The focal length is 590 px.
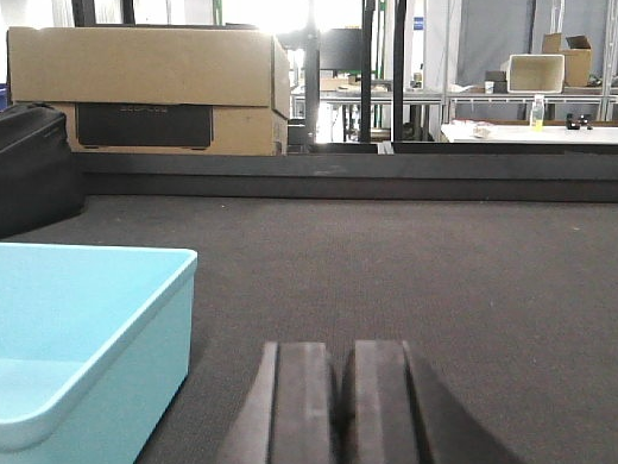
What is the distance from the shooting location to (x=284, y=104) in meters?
1.16

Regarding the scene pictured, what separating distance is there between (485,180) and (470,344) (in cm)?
57.7

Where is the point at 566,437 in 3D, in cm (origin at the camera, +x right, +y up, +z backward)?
(17.0, -13.5, -38.7)

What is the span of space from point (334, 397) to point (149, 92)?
3.217ft

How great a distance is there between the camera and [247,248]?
777 mm

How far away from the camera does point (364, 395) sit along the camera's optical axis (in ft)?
0.31

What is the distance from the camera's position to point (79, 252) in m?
0.47

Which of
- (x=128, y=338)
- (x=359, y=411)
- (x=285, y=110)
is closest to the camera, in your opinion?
(x=359, y=411)

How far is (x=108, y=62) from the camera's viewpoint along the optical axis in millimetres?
990

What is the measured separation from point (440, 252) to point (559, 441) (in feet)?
1.26

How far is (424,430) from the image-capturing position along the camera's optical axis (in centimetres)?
8.4

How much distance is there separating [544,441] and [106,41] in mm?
892

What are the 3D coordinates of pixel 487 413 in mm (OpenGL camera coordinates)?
(126, -128, -414)

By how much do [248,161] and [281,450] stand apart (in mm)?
953

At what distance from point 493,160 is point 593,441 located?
705 mm

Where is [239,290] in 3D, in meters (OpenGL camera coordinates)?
(-0.074, -0.063, -0.637)

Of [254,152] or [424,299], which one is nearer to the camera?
[424,299]

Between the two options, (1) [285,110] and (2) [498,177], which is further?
(1) [285,110]

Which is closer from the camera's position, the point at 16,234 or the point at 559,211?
the point at 16,234

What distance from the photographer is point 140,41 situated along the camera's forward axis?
0.98 meters

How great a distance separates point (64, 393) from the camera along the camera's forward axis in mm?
264

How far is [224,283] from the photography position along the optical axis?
2.151 ft

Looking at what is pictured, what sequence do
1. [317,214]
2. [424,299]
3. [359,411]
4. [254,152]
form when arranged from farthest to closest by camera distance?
[254,152] → [317,214] → [424,299] → [359,411]
